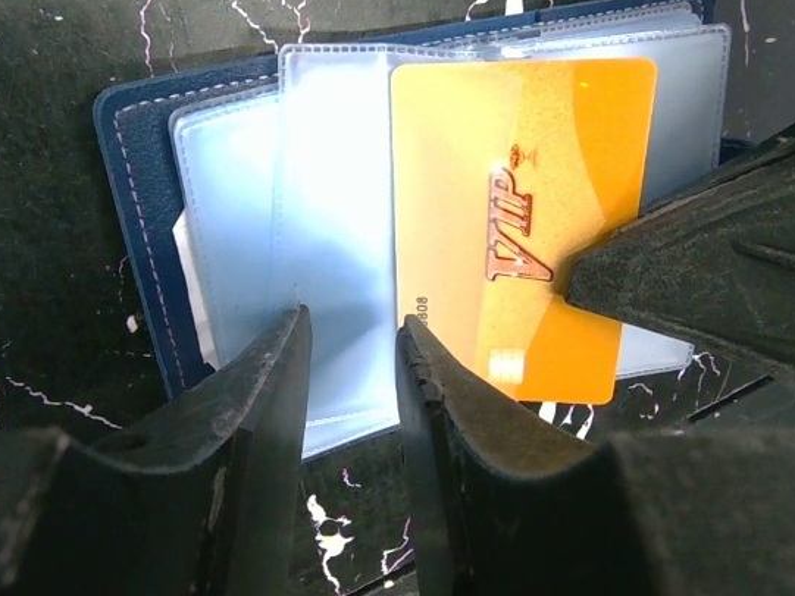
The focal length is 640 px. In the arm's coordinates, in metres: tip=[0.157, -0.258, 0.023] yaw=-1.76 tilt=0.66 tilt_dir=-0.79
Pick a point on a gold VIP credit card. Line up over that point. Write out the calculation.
Gold VIP credit card: at (517, 132)
Where the gripper would land: (339, 317)
Offset right in the picture: about 0.036 m
Offset up in the picture: about 0.045 m
Picture right, in the arm's axes = (cos(yaw), sin(yaw)) = (cos(-1.76), sin(-1.76)) = (-0.188, -0.982)
Picture up, in the arm's axes = (-sin(yaw), cos(yaw)) = (0.982, -0.188)
Move = offset right * picture right + offset up * picture up = 0.036 * (-0.188, -0.982) + 0.045 * (0.982, -0.188) = (0.037, -0.044) m
Goal = tip + move = (0.157, -0.258) + (0.037, -0.044) = (0.194, -0.302) m
Length of the move = sqrt(0.037^2 + (-0.044)^2) = 0.057 m
Lined up to begin with (within 0.02 m)? 0.057 >= 0.02, so no
